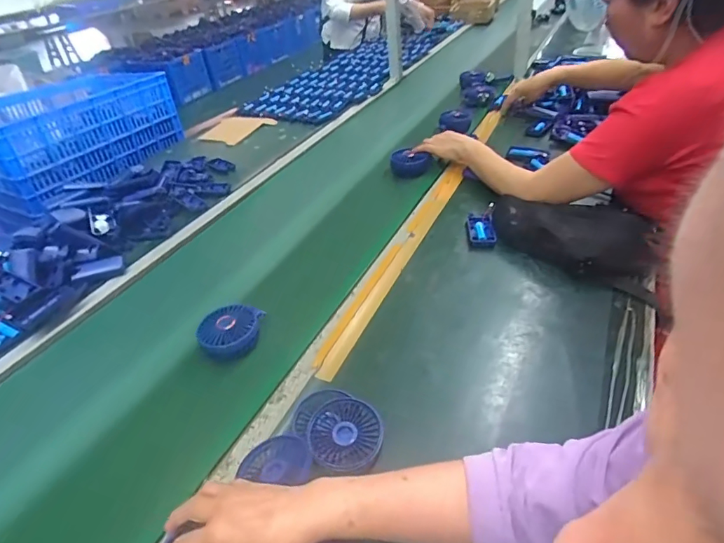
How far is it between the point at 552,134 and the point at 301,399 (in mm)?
895

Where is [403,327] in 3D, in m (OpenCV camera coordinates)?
(0.061, 0.083, 0.677)

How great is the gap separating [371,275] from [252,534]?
0.452 m

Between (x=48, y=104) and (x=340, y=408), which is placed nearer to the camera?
(x=340, y=408)

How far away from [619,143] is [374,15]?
148.2 cm

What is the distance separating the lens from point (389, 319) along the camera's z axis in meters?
0.690

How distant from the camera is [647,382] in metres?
0.584

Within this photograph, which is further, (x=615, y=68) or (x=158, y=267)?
(x=615, y=68)

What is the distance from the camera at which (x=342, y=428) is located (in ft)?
1.781

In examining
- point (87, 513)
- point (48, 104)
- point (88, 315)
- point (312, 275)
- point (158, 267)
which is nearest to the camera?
point (87, 513)

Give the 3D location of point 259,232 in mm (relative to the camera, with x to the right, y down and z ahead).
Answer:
(-304, -115, 1339)

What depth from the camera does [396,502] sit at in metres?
0.413

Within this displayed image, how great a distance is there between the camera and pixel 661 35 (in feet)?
2.371

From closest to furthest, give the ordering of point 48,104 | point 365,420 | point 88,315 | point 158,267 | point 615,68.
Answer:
point 365,420
point 88,315
point 158,267
point 615,68
point 48,104

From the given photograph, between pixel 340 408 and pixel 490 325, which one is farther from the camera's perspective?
pixel 490 325

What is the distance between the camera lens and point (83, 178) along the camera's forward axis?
1427 millimetres

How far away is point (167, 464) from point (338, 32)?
1852 mm

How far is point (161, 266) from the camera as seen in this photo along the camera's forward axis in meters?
0.836

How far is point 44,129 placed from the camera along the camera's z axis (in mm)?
1294

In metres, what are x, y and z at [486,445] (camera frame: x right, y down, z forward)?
(0.147, 0.204, 0.543)

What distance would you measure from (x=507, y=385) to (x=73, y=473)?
59.3 cm

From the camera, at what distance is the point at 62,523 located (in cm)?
58.5

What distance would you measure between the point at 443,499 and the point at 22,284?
0.753 m
